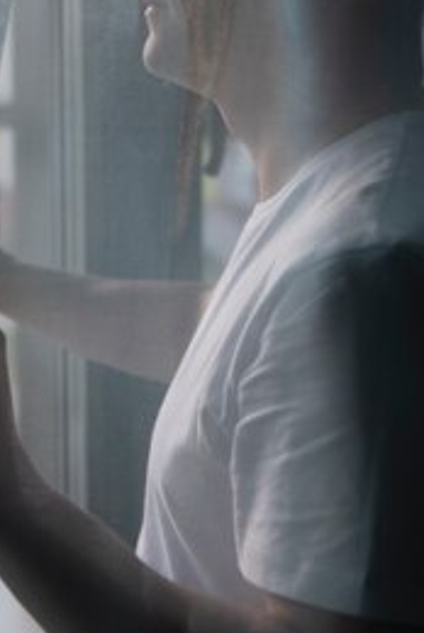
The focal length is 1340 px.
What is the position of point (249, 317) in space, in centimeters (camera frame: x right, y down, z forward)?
(2, 0, 69)

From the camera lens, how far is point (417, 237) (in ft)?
2.24

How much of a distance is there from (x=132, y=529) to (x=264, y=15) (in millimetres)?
293

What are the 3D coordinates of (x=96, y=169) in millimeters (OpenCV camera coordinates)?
(-60, -76, 690)

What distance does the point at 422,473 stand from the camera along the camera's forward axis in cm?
68

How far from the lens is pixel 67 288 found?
69 centimetres

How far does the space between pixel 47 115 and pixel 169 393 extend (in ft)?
0.55

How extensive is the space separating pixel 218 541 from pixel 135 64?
0.25 m

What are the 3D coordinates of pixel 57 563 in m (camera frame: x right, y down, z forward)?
(-0.07, 0.12, 0.65)

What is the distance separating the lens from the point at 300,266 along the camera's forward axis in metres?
0.68

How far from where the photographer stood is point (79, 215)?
0.69 metres

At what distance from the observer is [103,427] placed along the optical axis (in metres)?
0.74

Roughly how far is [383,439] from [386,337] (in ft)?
0.16

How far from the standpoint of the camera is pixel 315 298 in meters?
0.67

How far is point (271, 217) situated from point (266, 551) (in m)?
0.17

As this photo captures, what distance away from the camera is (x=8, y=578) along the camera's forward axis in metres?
0.64

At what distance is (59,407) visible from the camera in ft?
2.35

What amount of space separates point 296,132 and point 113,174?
0.10 metres
